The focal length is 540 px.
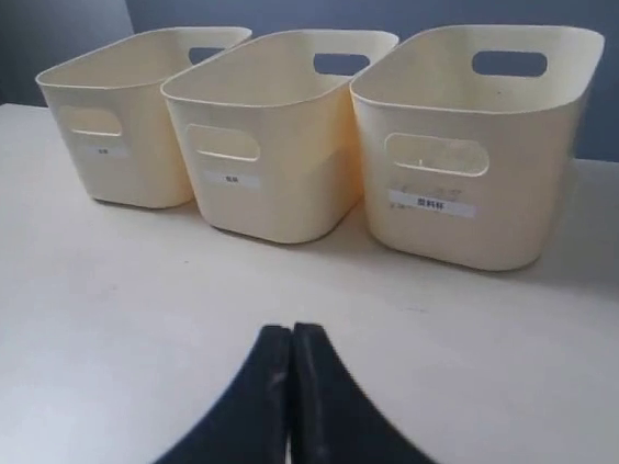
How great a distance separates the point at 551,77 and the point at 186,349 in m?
0.45

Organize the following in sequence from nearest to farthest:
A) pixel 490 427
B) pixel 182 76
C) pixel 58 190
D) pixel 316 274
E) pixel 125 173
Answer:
pixel 490 427 < pixel 316 274 < pixel 182 76 < pixel 125 173 < pixel 58 190

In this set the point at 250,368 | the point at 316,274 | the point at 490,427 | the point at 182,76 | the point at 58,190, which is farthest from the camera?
the point at 58,190

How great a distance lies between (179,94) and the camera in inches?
20.77

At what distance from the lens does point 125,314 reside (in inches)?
17.91

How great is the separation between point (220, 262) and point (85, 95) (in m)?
0.22

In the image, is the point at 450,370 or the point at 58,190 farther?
the point at 58,190

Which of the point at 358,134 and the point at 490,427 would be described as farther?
the point at 358,134

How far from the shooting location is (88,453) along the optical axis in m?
0.34

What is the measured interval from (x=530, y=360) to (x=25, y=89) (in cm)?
165.5

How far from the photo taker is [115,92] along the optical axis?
0.52 meters

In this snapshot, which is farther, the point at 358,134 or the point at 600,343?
the point at 358,134

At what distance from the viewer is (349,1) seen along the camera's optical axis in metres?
0.91

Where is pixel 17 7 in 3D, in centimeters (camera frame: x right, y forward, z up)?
(-77.5, 141.2, 59.6)

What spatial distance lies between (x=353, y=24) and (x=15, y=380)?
30.20 inches

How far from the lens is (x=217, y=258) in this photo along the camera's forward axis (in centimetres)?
51.1

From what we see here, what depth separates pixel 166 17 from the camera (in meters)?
1.13

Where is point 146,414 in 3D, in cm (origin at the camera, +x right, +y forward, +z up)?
(-10.9, 36.4, -12.1)

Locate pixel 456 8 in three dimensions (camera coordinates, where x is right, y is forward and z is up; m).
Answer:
(0.227, 0.843, 0.348)

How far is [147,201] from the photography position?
0.59 m

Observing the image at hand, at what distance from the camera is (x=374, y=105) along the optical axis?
41.2 centimetres

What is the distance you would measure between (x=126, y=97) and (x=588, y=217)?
450 mm

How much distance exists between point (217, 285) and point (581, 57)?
399mm
